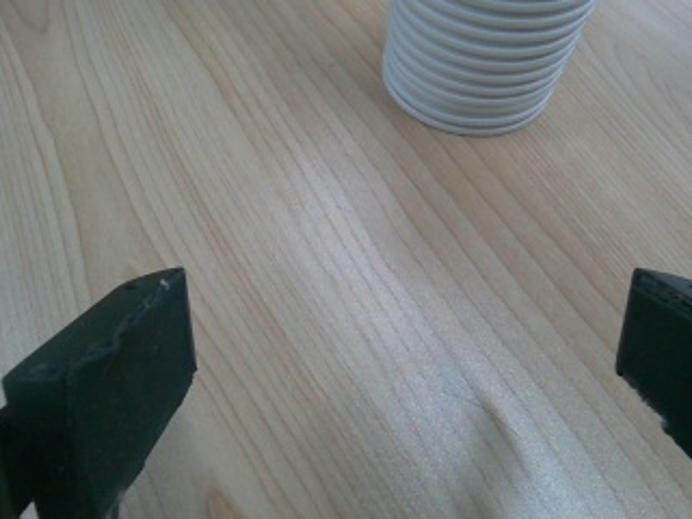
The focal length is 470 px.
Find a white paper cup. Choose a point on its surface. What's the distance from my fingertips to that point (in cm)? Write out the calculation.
Where the fingertips would meet: pixel (399, 286), depth: about 11.2 cm
White paper cup: pixel (476, 52), depth: about 15.6 cm
Ahead = object depth - fingertip depth = 15.6 - 11.2 = 4.4 cm
Right of the fingertips: about 2.9 cm
Down from the fingertips: about -7.5 cm
Straight-line distance = sqrt(ahead^2 + right^2 + down^2) = sqrt(4.4^2 + 2.9^2 + (-7.5)^2) = 9.2 cm
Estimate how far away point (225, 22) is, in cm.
21.8
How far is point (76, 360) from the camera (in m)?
0.060
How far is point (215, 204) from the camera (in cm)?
16.6
